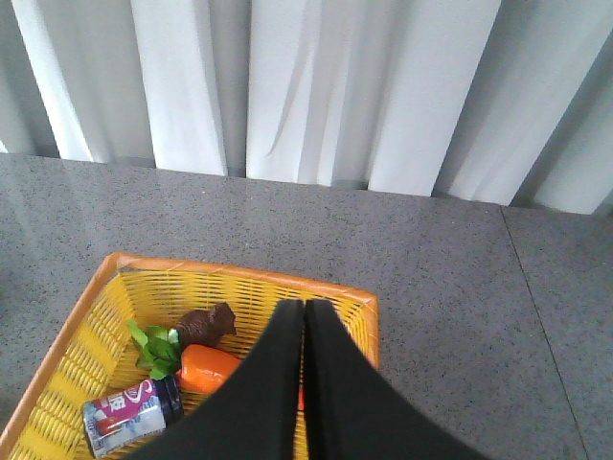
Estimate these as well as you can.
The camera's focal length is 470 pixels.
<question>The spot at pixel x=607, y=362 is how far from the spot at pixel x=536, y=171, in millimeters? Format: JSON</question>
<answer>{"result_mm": 287}</answer>
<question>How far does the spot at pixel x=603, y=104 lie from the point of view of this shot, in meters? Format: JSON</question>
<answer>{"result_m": 0.606}</answer>
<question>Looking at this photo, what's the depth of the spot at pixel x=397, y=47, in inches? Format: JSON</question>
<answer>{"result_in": 21.9}</answer>
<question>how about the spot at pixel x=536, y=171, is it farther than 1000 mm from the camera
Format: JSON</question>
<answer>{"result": false}</answer>
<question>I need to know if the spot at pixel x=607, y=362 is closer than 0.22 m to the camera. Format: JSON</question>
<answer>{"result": false}</answer>
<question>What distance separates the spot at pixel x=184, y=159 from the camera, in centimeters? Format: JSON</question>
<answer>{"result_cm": 67.9}</answer>
